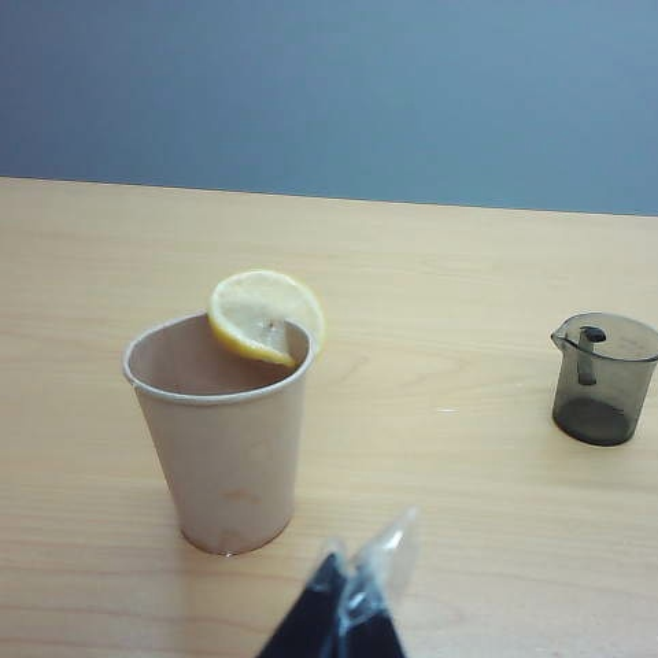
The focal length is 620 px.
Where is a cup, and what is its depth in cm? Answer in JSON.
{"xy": [221, 410], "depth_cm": 23.4}
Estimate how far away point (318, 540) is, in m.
0.292
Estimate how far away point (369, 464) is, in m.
0.340
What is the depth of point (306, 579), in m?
0.274
